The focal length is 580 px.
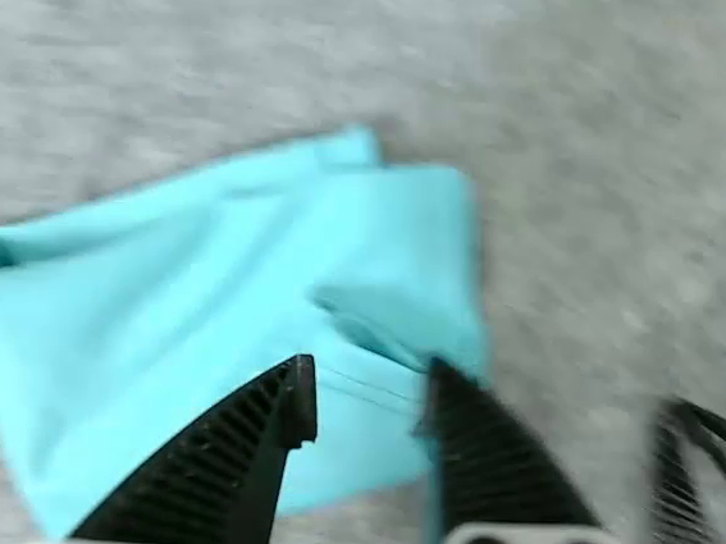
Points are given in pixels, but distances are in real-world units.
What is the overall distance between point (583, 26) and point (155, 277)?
0.18 metres

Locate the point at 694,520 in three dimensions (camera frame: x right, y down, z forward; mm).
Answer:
(94, 71, 170)

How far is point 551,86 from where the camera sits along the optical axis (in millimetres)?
212

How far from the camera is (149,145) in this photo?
0.661 ft

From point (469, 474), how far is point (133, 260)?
156 millimetres

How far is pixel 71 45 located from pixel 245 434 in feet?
0.51

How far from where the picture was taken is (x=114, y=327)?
8.31 inches

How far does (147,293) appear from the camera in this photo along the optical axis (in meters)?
0.21

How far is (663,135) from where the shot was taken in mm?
221

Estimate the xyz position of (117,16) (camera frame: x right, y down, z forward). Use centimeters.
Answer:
(-8.1, -8.5, 19.1)

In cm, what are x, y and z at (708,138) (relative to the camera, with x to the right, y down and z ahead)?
(12.8, -4.9, 22.3)

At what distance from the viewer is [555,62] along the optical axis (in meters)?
0.21

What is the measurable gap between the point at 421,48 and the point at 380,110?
0.082ft

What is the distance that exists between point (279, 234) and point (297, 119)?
0.04 meters

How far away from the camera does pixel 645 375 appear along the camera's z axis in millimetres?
239

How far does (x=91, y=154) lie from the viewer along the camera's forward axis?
0.20m

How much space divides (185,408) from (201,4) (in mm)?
144

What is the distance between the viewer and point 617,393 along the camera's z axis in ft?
0.79
